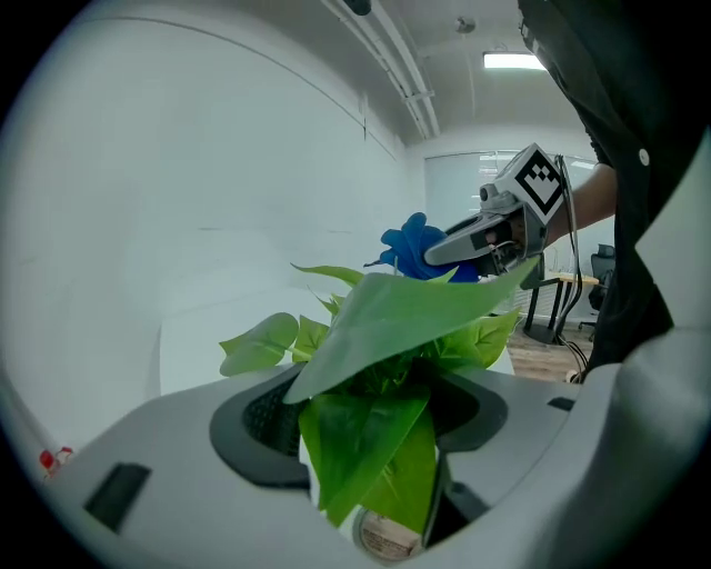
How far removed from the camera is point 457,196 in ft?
7.000

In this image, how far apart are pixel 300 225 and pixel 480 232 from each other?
0.913 meters

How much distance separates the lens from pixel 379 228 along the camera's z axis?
1675 millimetres

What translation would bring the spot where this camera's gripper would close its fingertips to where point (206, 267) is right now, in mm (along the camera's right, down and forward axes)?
(-600, -121, 413)

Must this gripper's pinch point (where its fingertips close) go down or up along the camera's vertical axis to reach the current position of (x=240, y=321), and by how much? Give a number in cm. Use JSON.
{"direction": "down", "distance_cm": 7.3}

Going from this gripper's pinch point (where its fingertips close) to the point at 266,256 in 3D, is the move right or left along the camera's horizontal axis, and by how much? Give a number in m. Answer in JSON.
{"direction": "left", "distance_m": 0.450}

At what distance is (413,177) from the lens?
2328 mm

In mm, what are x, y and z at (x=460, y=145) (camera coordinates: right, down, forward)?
(1571, -2140, 1885)

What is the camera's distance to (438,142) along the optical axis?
2.030 metres

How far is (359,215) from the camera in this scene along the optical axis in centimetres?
136.3

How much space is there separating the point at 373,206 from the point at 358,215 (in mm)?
308

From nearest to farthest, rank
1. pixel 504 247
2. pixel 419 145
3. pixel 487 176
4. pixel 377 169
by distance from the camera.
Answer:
pixel 504 247
pixel 377 169
pixel 487 176
pixel 419 145

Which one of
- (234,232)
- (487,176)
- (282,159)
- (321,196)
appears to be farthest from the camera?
(487,176)

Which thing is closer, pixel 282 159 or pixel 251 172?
pixel 251 172

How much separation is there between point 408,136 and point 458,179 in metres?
1.120

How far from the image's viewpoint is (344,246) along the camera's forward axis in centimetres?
124.4

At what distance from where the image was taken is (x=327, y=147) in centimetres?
96.2

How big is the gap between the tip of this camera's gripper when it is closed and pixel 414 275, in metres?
0.136

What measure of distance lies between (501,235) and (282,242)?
0.876 m

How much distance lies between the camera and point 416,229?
205mm

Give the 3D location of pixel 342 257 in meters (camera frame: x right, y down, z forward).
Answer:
(-0.112, -0.203, 1.235)

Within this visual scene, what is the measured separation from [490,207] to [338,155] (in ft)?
4.191

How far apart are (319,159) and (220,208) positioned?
70.6 centimetres

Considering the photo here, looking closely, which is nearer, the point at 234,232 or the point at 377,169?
the point at 234,232

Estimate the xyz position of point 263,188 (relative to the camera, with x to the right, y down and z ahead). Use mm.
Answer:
(-450, -462, 680)

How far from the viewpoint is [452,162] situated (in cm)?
203.5

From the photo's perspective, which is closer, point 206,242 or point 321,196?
point 206,242
